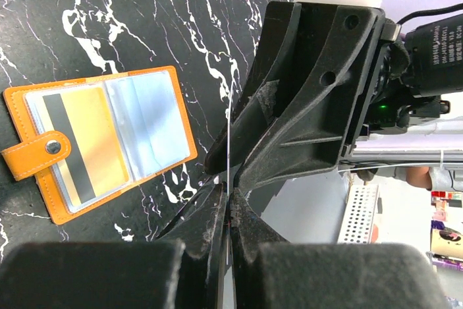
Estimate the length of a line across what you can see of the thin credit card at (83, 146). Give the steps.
Real size: about 9.0 cm
Opposite edges: (62, 89), (102, 196)
Size in the image = sqrt((102 - 62)^2 + (196 - 89)^2) = 114 px
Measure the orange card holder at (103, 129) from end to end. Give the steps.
Real size: about 17.2 cm
Opposite edges: (6, 163), (187, 116)
Size in the image = sqrt((187 - 6)^2 + (163 - 116)^2) = 187 px
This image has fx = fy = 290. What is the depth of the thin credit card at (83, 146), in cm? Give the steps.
Distance from the camera = focal length * real size / size in the image = 290 * 9.0 / 114 = 22.9 cm
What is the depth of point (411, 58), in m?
0.20
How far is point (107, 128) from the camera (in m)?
0.24
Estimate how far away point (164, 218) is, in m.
0.30
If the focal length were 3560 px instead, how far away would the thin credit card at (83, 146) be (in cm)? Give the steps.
Distance from the camera = focal length * real size / size in the image = 3560 * 9.0 / 114 = 281.1 cm
